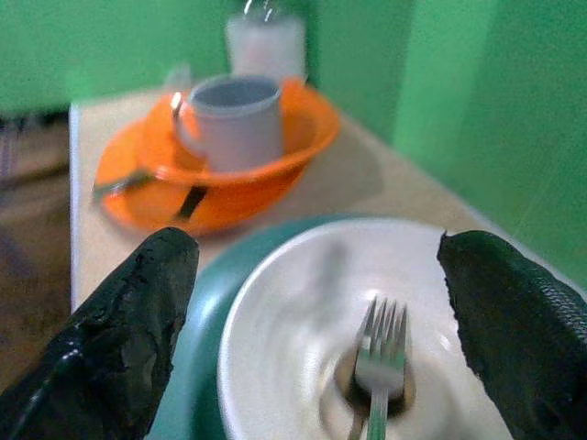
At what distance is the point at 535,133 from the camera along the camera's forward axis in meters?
0.24

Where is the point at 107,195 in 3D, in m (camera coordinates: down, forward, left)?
(-0.019, 0.327, 0.163)

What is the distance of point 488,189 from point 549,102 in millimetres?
77

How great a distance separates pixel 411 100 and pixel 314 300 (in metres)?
0.22

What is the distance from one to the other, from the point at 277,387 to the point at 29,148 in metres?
0.79

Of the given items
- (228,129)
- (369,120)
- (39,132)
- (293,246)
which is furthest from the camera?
(39,132)

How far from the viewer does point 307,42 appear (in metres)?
0.46

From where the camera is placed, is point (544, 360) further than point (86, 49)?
No

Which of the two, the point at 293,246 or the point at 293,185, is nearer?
the point at 293,246

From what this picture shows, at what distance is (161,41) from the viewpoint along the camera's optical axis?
1.602ft

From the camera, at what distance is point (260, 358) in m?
0.17

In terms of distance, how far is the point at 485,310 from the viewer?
0.260ft

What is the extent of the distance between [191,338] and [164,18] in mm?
432

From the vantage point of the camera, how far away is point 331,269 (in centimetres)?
20.1

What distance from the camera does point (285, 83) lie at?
0.36m

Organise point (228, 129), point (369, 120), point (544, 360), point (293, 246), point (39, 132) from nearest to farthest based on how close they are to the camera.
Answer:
point (544, 360) → point (293, 246) → point (228, 129) → point (369, 120) → point (39, 132)

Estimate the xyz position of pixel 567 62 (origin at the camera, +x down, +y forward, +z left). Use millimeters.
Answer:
(-87, 208, -155)

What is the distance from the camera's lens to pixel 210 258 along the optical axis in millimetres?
278

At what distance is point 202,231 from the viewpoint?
0.975 ft

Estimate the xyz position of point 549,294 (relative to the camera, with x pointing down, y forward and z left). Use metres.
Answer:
(0.014, 0.066, -0.046)

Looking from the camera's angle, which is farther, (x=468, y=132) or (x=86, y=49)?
(x=86, y=49)

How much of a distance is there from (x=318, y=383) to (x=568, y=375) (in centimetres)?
14.3

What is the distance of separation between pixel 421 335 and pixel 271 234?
0.11 meters
